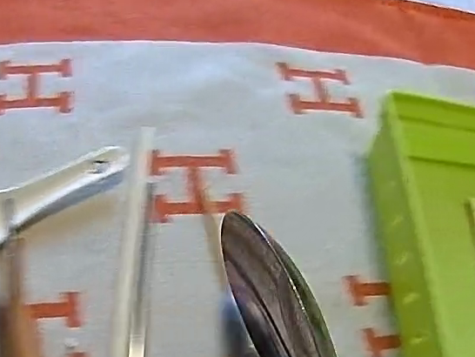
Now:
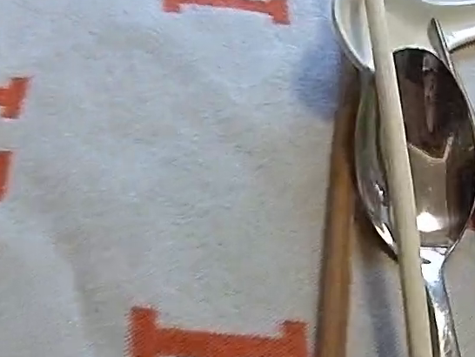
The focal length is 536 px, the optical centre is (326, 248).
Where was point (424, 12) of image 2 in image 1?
out of view
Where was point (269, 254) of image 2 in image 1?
out of view
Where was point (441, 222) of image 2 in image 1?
out of view
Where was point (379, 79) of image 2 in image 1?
out of view
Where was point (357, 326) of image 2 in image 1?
out of view
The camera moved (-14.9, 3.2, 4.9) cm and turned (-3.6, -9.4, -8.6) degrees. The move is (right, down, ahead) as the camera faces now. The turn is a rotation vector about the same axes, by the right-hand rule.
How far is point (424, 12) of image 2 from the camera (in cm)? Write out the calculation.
In image 1: out of view, so can't triangulate
Estimated depth ≈ 18.9 cm
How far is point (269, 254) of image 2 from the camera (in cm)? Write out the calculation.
In image 1: out of view, so can't triangulate
Estimated depth ≈ 14.5 cm
